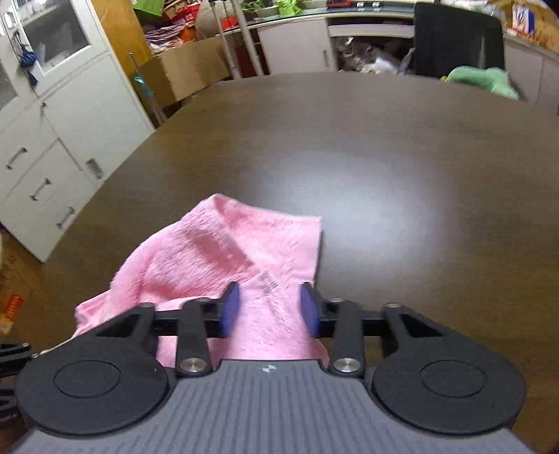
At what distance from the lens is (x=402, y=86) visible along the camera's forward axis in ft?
1.133

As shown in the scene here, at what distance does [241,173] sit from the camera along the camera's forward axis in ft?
0.924

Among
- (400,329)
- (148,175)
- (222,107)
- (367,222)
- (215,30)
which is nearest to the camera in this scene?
(400,329)

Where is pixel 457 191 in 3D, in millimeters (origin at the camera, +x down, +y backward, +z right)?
(-35, -193, 171)

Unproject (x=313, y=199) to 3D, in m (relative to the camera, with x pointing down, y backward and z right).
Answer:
(-0.027, -0.230, 0.037)

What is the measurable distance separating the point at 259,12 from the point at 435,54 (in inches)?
39.84

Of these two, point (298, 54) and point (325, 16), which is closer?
point (325, 16)

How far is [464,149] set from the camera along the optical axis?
22.4 cm

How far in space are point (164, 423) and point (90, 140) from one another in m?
1.171

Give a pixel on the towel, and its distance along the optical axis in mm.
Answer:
(227, 258), 165 mm

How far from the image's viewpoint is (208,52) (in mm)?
1317

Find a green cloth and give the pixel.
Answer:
(482, 81)

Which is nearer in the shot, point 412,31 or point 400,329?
point 400,329

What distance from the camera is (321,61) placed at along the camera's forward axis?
120.2cm

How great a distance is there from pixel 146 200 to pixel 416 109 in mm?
381

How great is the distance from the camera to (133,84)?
1074mm

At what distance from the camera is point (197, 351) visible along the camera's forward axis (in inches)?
2.43

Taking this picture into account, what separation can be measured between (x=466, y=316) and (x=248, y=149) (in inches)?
11.27

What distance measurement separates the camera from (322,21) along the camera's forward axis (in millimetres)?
1010
